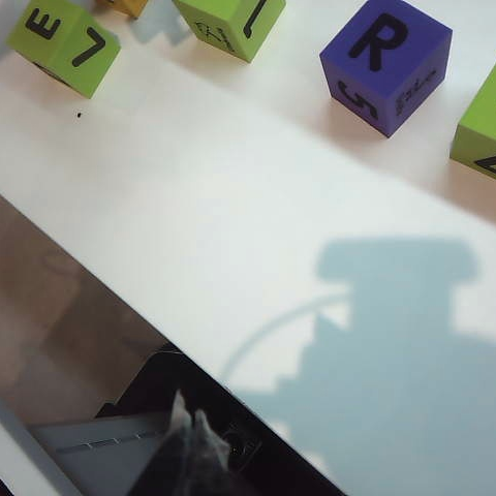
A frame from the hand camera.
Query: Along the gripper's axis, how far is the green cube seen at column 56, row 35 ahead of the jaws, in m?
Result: Estimated 0.306 m.
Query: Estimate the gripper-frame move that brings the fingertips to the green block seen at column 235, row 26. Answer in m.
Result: In the end effector's own frame, reaching the green block seen at column 235, row 26 takes a move of 0.003 m to the right, 0.044 m up and 0.272 m forward.
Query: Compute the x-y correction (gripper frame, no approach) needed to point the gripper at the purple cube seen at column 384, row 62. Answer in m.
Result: Move the gripper 0.086 m to the right and 0.033 m up.
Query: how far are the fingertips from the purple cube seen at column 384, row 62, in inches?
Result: 9.1 in in a straight line.
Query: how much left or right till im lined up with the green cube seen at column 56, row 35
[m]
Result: It comes to 0.127 m to the left.
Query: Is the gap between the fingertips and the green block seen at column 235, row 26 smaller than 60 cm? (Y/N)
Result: Y
